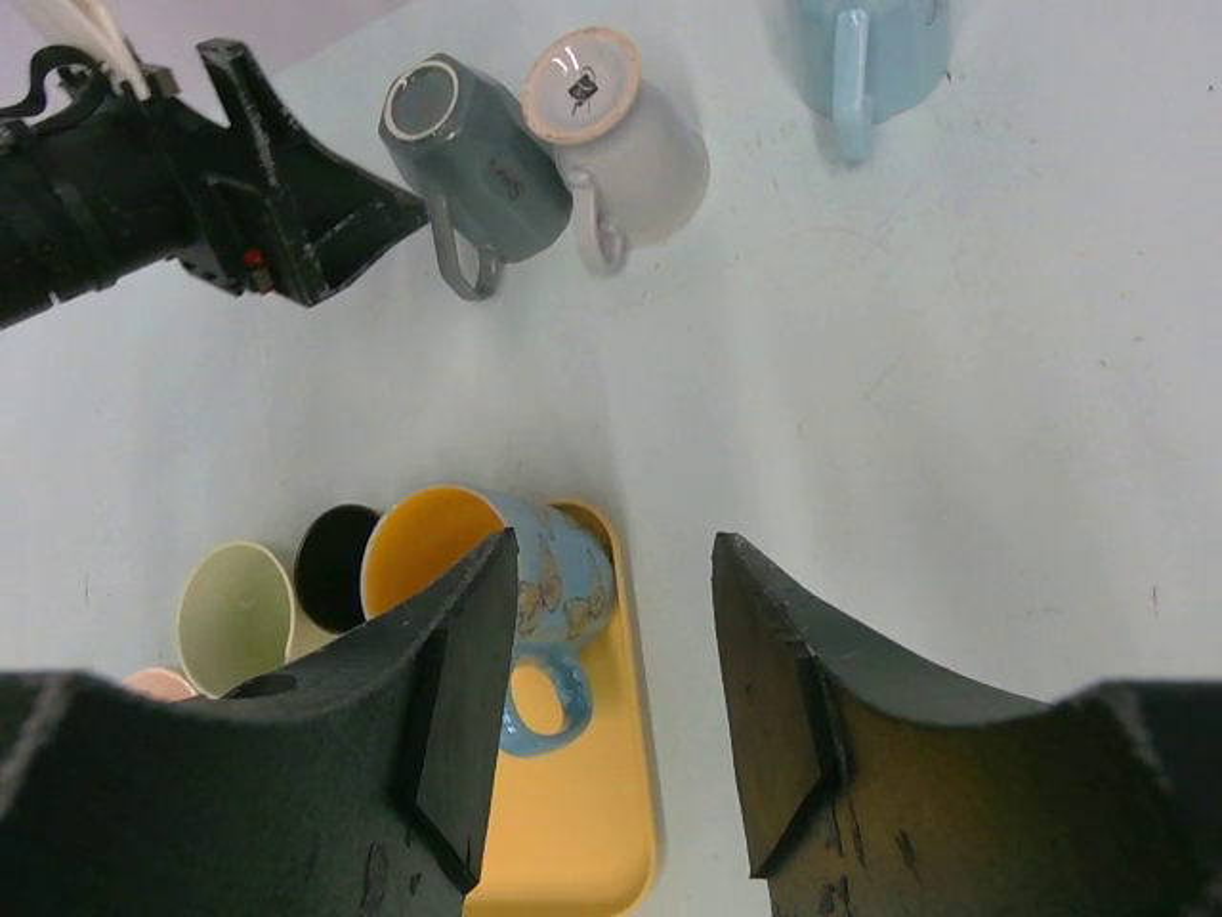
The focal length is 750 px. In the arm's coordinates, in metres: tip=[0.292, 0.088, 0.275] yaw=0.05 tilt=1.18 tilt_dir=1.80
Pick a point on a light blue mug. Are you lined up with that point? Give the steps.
Light blue mug: at (871, 56)
Where the gripper would land if lowered vertically: (817, 613)
Error right in the picture: about 0.055 m
Error up in the picture: about 0.262 m
Picture right, in the arm's axes = (cos(yaw), sin(yaw)) = (cos(0.05), sin(0.05)) = (0.999, 0.050)
Picture up, in the arm's axes = (-sin(yaw), cos(yaw)) = (-0.050, 0.999)
Move = error right * picture right + error up * picture up = 0.055 * (0.999, 0.050) + 0.262 * (-0.050, 0.999) = (0.042, 0.264) m
New position = tip + move = (0.292, 0.088) + (0.042, 0.264) = (0.334, 0.352) m
Distance to move = sqrt(0.042^2 + 0.264^2) = 0.267 m
Lined up (within 0.02 m)? 0.267 >= 0.02, so no
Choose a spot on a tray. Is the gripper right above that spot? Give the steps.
Tray: at (569, 851)
Where the gripper would land if lowered vertically: (817, 613)
Error right in the picture: about -0.139 m
Error up in the picture: about -0.123 m
Picture right, in the arm's axes = (cos(yaw), sin(yaw)) = (cos(0.05), sin(0.05)) = (0.999, 0.050)
Picture up, in the arm's axes = (-sin(yaw), cos(yaw)) = (-0.050, 0.999)
Move = error right * picture right + error up * picture up = -0.139 * (0.999, 0.050) + (-0.123) * (-0.050, 0.999) = (-0.133, -0.130) m
New position = tip + move = (0.292, 0.088) + (-0.133, -0.130) = (0.159, -0.042) m
Distance to move = sqrt((-0.133)^2 + (-0.130)^2) = 0.186 m
Lined up (within 0.02 m)? 0.186 >= 0.02, so no
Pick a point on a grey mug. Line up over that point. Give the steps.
Grey mug: at (451, 128)
Where the gripper would land if lowered vertically: (817, 613)
Error right in the picture: about -0.149 m
Error up in the picture: about 0.244 m
Picture right, in the arm's axes = (cos(yaw), sin(yaw)) = (cos(0.05), sin(0.05)) = (0.999, 0.050)
Picture up, in the arm's axes = (-sin(yaw), cos(yaw)) = (-0.050, 0.999)
Move = error right * picture right + error up * picture up = -0.149 * (0.999, 0.050) + 0.244 * (-0.050, 0.999) = (-0.161, 0.236) m
New position = tip + move = (0.292, 0.088) + (-0.161, 0.236) = (0.131, 0.324) m
Distance to move = sqrt((-0.161)^2 + 0.236^2) = 0.286 m
Lined up before the move (within 0.02 m)? 0.286 >= 0.02, so no
